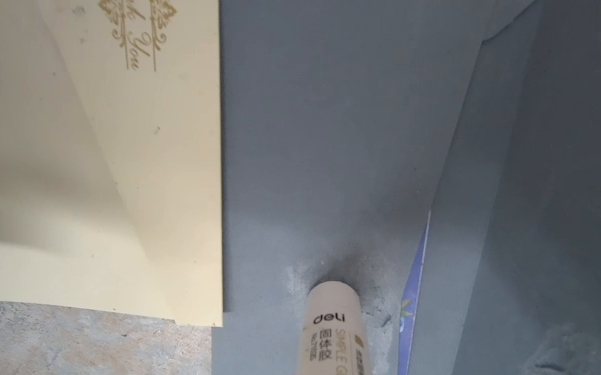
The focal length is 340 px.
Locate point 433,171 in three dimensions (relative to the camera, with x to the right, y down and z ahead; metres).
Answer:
(0.051, -0.005, 0.127)

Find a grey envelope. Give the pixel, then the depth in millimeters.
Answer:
[321,122], 128 millimeters

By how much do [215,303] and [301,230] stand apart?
47mm

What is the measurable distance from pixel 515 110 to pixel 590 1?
0.038m

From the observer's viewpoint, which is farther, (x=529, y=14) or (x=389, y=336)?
(x=389, y=336)

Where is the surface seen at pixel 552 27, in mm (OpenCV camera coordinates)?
(86, -50, 115)

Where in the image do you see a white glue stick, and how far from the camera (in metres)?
(335, 353), 0.099 metres

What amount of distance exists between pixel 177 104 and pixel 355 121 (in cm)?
6.5

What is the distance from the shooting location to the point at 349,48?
4.84 inches

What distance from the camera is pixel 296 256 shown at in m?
0.139

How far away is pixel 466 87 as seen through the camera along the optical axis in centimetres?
12.1

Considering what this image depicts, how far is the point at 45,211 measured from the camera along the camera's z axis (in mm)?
146

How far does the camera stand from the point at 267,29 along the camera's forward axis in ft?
0.413

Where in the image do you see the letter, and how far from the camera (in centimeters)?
(411,311), 13.8 centimeters

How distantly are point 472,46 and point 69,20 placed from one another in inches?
5.45

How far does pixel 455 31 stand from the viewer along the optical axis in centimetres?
11.9

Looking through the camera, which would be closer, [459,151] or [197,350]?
[459,151]

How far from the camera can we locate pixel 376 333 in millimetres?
141

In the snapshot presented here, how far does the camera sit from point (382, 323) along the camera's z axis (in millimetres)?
140
